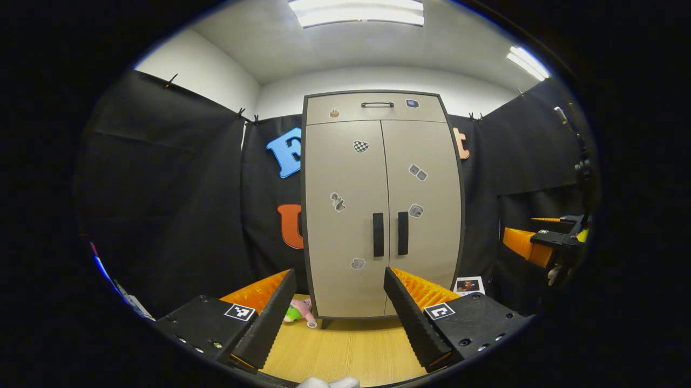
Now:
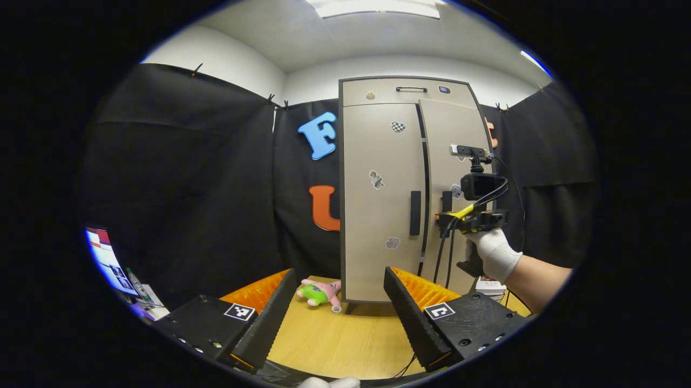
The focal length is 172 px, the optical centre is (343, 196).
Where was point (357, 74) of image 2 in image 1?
[326, 88]
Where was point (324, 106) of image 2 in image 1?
[293, 122]
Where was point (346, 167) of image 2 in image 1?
[308, 189]
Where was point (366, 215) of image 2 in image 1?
[328, 237]
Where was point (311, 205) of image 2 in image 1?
[279, 223]
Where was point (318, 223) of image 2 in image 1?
[288, 241]
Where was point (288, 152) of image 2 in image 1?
[257, 169]
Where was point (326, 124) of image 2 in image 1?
[294, 140]
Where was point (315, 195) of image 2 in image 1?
[283, 214]
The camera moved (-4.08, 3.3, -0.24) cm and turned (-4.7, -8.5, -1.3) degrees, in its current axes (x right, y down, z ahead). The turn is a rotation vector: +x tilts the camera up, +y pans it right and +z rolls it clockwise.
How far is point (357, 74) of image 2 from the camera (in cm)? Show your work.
Same point in image 1: (326, 88)
Lens distortion: too large to triangulate
Depth ≈ 131.3 cm
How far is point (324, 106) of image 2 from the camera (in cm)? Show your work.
Same point in image 1: (293, 122)
Lens distortion: too large to triangulate
Depth ≈ 103.9 cm
